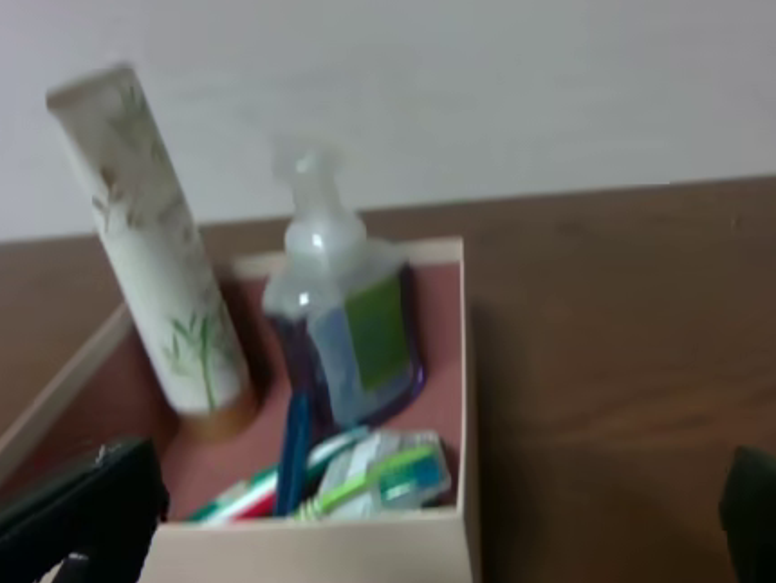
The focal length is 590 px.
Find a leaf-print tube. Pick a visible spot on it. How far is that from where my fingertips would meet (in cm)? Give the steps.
Where the fingertips would meet: at (431, 490), depth ≈ 9.5 cm
Leaf-print tube: at (100, 107), depth ≈ 26.2 cm
Forward = object depth − fingertip depth = 26.2 − 9.5 = 16.7 cm
Right of the fingertips ≈ -15.0 cm
Down from the fingertips ≈ -11.1 cm
Straight-line distance = √(forward² + right² + down²) = √(16.7² + (-15.0)² + (-11.1)²) = 25.0 cm
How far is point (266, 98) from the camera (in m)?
0.572
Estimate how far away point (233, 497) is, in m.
0.275
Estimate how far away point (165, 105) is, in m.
0.582
